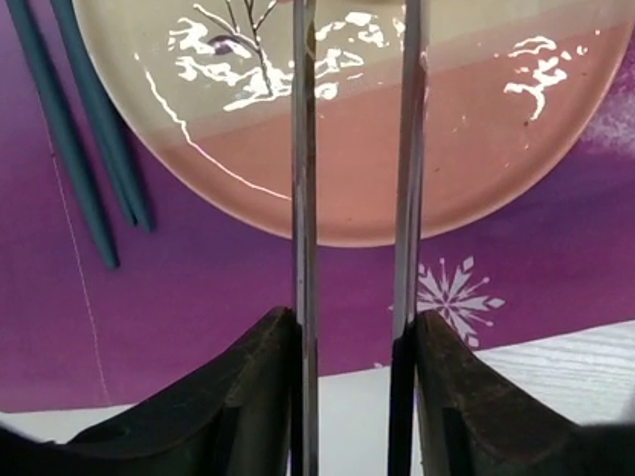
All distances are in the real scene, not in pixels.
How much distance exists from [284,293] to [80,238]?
0.088m

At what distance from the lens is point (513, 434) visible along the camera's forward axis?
0.069 metres

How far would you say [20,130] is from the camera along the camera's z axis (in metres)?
0.251

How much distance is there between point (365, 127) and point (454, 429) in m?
0.173

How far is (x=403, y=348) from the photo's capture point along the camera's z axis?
133mm

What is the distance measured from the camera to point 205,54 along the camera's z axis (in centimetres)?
23.4

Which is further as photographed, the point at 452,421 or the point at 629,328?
the point at 629,328

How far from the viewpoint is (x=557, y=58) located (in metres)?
0.219

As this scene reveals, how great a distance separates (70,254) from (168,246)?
41mm

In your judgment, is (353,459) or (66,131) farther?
(353,459)

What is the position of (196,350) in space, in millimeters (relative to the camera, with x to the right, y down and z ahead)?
(-51, 48, 260)

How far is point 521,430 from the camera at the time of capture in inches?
2.74

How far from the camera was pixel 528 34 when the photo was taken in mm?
219

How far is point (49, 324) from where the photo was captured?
0.263 metres

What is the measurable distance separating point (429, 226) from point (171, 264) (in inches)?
4.28

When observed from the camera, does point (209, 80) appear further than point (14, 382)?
No

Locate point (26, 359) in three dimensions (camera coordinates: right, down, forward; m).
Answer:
(-0.122, 0.052, 0.264)

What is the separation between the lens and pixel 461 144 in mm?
230

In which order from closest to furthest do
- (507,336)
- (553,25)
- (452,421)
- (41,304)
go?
(452,421), (553,25), (507,336), (41,304)

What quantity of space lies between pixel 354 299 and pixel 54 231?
127 mm

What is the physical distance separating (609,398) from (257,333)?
0.678 ft

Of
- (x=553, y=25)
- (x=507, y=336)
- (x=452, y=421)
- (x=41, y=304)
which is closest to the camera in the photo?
(x=452, y=421)

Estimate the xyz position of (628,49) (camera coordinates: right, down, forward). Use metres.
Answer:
(0.122, -0.074, 0.223)
